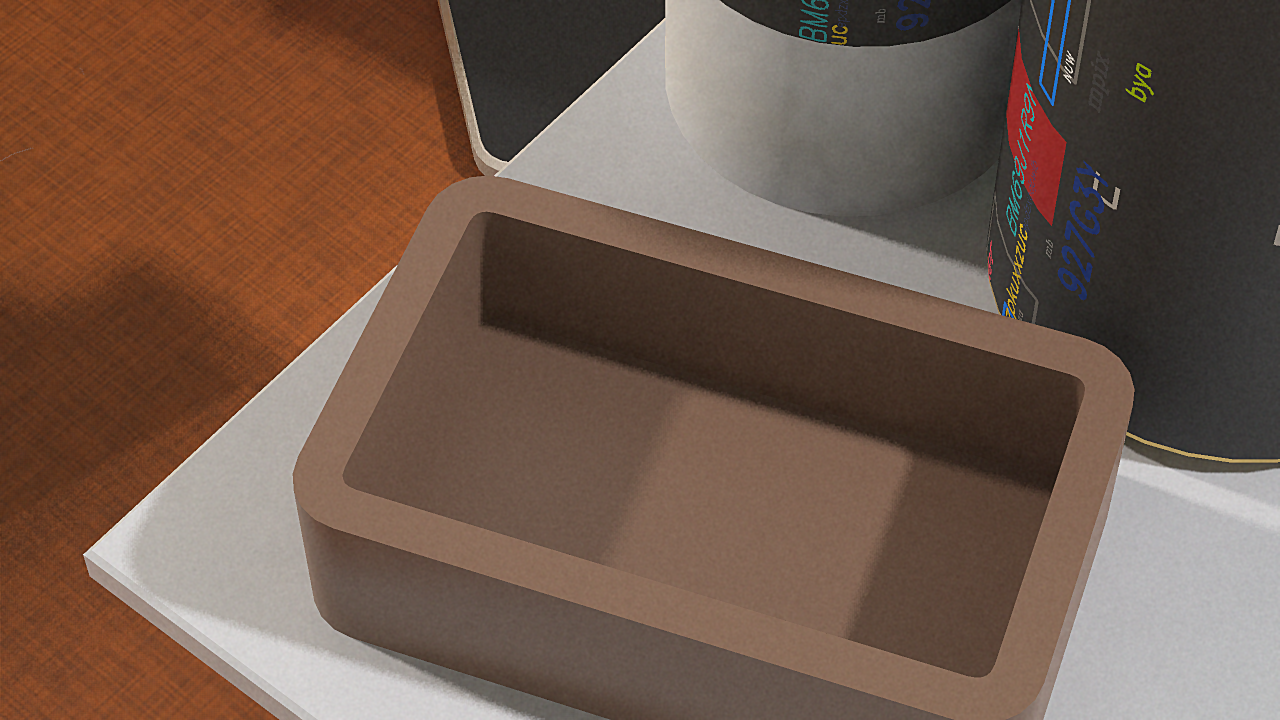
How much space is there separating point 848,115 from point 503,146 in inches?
10.30

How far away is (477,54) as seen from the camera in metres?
0.712

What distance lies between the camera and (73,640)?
0.625 meters

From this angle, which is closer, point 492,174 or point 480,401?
point 480,401

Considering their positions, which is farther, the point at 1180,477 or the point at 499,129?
the point at 499,129

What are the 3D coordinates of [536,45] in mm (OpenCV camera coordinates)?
(-25, -78, 713)

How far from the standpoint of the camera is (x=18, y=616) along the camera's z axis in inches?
24.74

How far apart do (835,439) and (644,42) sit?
8.7 cm

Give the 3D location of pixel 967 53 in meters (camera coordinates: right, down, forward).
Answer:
(0.049, -0.046, 0.436)

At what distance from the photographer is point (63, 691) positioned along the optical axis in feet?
2.026

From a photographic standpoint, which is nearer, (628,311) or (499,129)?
(628,311)

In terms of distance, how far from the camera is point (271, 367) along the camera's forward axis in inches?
26.28

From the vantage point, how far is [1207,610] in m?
0.417

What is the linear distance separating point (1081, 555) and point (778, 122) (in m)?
0.093

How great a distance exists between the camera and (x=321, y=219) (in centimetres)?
69.3

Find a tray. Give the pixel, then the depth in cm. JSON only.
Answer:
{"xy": [704, 475], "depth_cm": 42.8}

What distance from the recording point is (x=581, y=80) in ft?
2.317

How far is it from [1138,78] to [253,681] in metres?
0.150
